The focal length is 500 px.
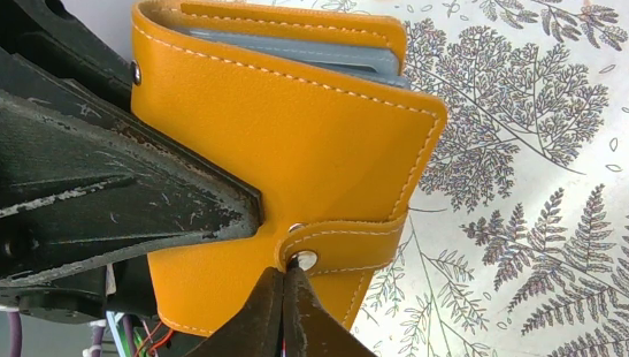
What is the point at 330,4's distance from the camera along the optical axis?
396 millimetres

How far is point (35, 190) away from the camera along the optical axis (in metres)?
0.13

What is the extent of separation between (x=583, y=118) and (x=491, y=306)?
0.11 metres

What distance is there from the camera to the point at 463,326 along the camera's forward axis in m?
0.27

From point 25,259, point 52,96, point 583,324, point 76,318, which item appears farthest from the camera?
point 76,318

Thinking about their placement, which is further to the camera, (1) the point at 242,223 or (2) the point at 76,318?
(2) the point at 76,318

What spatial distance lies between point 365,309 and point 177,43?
0.22 m

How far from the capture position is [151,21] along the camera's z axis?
0.12 metres

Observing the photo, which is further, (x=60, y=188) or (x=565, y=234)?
(x=565, y=234)

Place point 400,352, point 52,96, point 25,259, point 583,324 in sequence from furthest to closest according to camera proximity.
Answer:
point 400,352, point 583,324, point 25,259, point 52,96

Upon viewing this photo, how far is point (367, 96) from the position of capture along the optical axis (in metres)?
0.12

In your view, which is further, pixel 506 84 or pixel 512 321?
pixel 506 84

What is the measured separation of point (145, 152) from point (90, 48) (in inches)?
1.58

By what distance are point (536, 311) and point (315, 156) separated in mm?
180

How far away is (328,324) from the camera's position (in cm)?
9.7

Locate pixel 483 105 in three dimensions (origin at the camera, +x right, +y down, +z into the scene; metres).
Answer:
(0.098, -0.042, 0.301)

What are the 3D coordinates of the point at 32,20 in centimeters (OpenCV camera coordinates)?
(-7.7, -4.3, 13.5)

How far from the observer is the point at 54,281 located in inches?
10.54

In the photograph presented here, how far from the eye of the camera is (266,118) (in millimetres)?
124

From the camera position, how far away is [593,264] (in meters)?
0.24

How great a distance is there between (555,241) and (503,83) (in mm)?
97

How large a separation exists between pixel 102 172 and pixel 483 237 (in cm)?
21.0

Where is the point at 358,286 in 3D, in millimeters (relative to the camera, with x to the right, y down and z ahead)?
(13, 33, 151)
